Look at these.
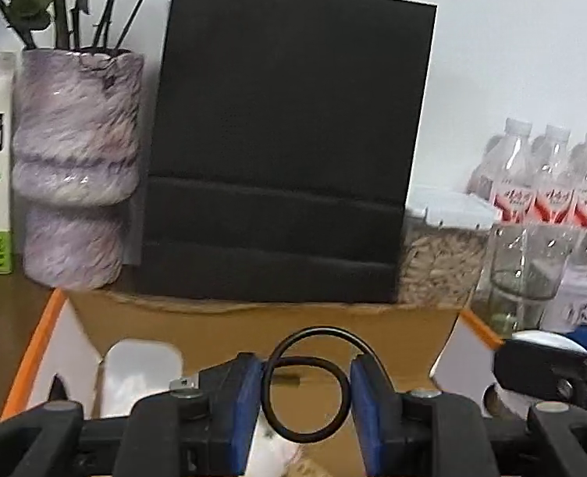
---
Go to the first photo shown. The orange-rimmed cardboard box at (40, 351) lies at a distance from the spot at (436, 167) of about 51.4 centimeters.
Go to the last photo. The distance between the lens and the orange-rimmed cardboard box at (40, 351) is 33.3 centimeters.
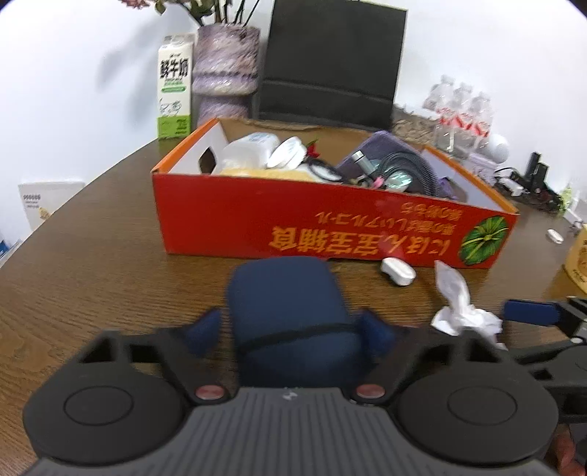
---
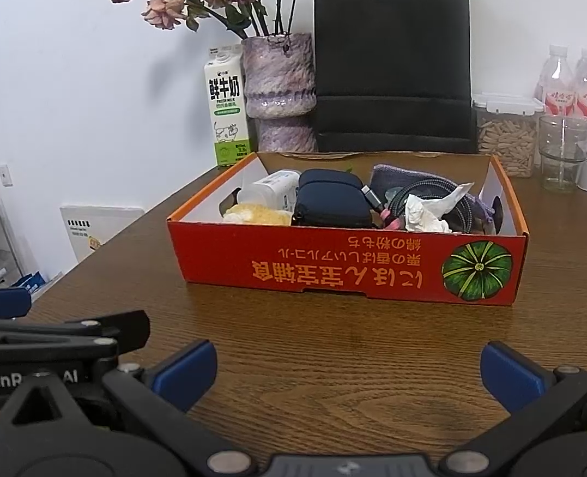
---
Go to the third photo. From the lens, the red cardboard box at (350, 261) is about 34.0 centimeters away.
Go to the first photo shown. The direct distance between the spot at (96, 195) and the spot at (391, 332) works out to 30.1 centimeters.
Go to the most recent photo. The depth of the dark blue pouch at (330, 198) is 37.8 centimeters.
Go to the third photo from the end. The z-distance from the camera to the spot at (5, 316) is 49.8 centimeters.
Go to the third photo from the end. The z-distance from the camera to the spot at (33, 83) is 49.9 centimeters.
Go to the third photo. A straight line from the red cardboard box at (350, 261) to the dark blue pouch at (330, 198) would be 7.0 centimeters long.
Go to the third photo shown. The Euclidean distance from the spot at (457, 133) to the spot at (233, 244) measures 41.4 centimeters.
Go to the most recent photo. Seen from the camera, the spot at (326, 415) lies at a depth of 24.9 centimeters.
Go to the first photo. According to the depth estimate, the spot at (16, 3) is 46.9 centimeters from the camera.
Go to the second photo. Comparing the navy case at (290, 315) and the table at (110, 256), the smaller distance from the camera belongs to the navy case.
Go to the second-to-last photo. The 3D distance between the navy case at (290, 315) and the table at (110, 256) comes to 17.0 centimeters.
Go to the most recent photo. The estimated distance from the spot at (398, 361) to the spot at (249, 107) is 55.5 centimeters.
